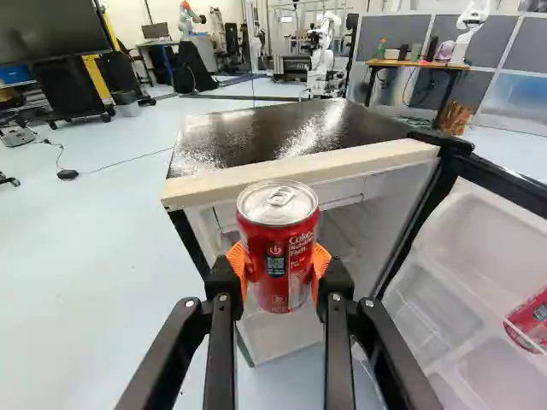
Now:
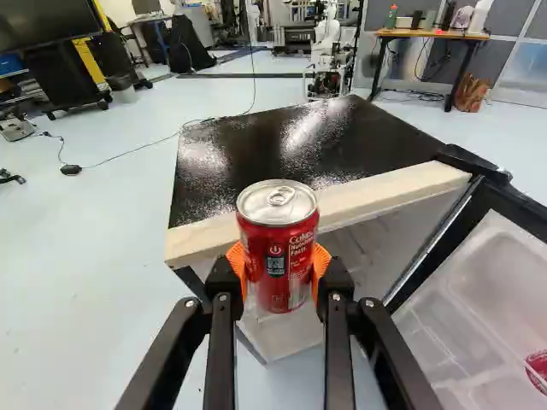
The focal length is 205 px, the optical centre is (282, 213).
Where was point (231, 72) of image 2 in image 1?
[232, 94]
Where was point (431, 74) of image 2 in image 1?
[417, 101]
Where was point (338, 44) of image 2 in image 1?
[331, 72]
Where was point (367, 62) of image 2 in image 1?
[358, 89]
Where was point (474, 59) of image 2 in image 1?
[457, 87]
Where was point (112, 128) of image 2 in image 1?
[113, 139]
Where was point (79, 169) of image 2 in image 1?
[76, 174]
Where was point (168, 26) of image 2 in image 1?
[175, 51]
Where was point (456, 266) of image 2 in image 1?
[432, 229]
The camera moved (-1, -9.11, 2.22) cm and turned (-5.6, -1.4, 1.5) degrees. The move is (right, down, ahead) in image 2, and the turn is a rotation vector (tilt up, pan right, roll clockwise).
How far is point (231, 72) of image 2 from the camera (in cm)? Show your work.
Match in image 1: (232, 94)
Lens distortion: small
With the camera's turn undone = (232, 94) rotated by (5.6, 1.4, -1.5) degrees = (231, 68)
Disparity in y = 68 - 72 = -4 px, too small to triangulate
Depth by eye ≈ 432.1 cm
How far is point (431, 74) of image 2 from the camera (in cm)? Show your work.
Match in image 1: (417, 101)
Lens distortion: small
With the camera's turn undone = (417, 101) rotated by (5.6, 1.4, -1.5) degrees = (430, 67)
Disparity in y = 67 - 74 = -7 px, too small to triangulate
Depth by eye ≈ 267.8 cm
